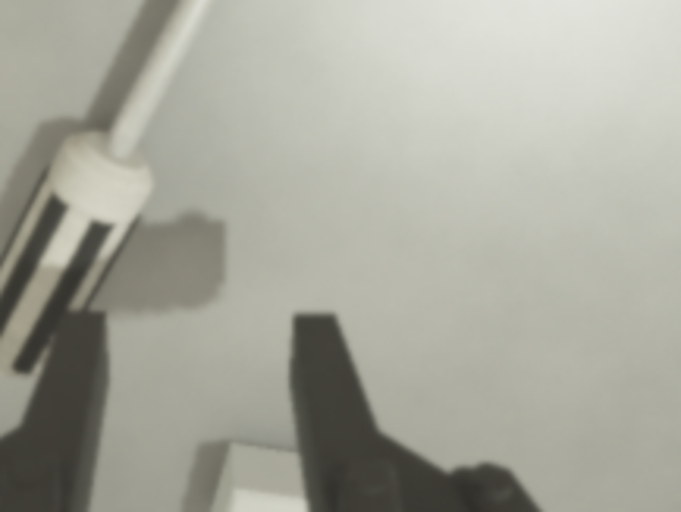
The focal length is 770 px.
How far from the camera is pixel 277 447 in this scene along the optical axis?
0.189 meters

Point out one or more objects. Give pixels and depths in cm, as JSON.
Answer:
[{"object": "screwdriver", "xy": [105, 168], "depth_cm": 12.8}]

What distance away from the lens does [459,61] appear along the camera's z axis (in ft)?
0.483

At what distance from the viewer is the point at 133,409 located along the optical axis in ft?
0.582

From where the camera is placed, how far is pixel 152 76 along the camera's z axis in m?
0.126

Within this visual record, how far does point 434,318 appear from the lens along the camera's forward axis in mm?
177

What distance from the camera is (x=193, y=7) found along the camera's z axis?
0.121 metres

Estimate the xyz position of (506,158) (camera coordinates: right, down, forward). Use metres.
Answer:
(0.031, -0.020, 0.159)

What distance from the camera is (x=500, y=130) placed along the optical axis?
15.6 centimetres

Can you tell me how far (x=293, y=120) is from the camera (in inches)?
5.81
